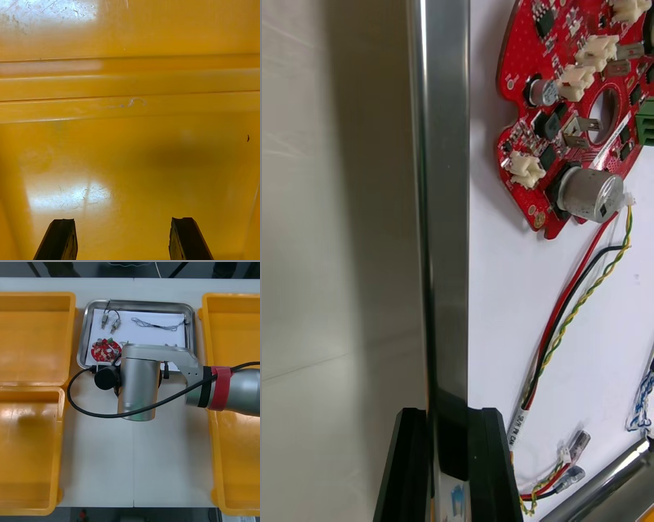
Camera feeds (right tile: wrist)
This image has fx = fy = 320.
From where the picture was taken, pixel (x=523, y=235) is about 17.1cm away.
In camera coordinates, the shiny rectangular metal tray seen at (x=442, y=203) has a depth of 7.4cm.
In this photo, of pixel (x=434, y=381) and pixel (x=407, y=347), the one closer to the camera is pixel (x=434, y=381).
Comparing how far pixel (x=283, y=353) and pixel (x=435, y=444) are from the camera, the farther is pixel (x=283, y=353).
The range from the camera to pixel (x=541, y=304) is 19.7cm.
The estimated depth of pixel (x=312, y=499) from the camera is 15.3cm.
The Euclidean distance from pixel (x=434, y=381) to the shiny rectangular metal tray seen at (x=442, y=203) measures 4.7cm.
